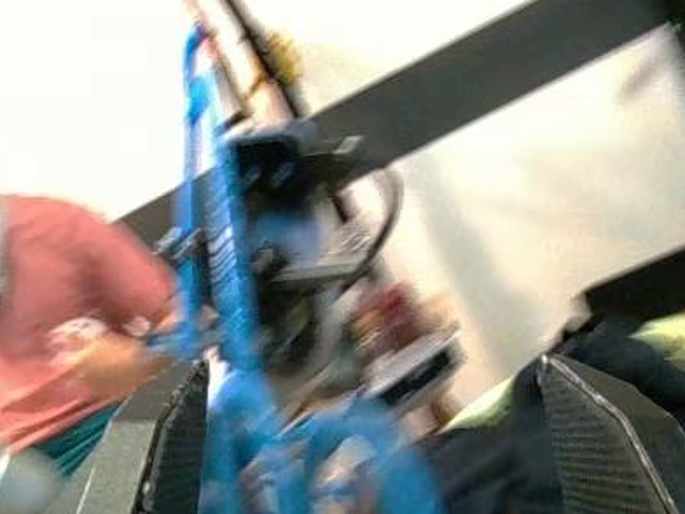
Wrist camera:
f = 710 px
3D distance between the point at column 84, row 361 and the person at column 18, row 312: 7.3 inches
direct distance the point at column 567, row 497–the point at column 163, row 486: 2.5 inches
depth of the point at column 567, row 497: 4.2 inches
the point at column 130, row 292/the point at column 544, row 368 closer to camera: The point at column 544, row 368
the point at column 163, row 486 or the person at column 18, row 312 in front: The point at column 163, row 486
